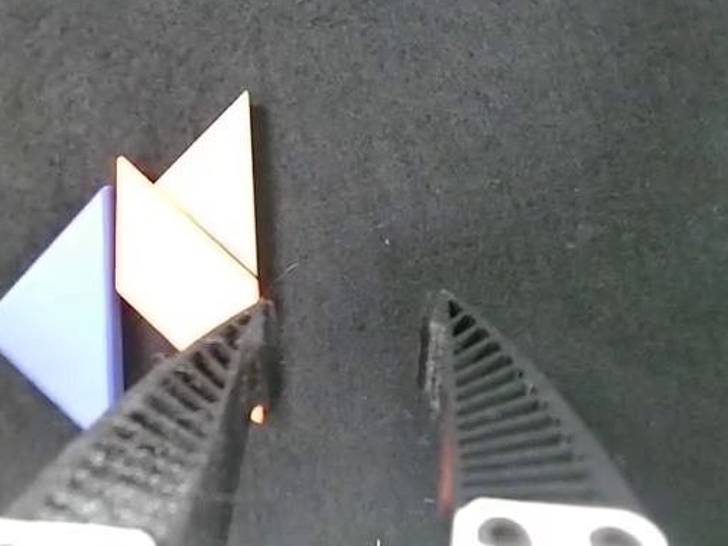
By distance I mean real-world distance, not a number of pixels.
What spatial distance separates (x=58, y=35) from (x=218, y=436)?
13.5cm

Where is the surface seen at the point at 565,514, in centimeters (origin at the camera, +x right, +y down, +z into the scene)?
(2.4, 2.9, 8.3)

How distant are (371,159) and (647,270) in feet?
0.250

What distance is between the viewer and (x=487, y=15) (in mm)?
181

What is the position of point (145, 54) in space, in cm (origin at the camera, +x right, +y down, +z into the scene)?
(-6.1, -6.1, 17.6)

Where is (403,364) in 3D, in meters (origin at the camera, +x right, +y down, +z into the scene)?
(0.010, 0.023, 0.168)

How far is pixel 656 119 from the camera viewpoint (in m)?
0.179

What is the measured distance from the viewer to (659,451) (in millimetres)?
168

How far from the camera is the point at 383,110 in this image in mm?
177

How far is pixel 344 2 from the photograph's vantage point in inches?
7.10

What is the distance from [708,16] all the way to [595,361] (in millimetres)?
100

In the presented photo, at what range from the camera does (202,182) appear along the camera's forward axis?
0.540 ft

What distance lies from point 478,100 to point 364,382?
3.19 inches

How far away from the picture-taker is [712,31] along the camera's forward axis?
183mm

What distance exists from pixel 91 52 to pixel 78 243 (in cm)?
5.6

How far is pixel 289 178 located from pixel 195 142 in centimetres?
2.8

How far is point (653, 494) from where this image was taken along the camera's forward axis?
6.57 inches

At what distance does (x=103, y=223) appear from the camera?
0.161m
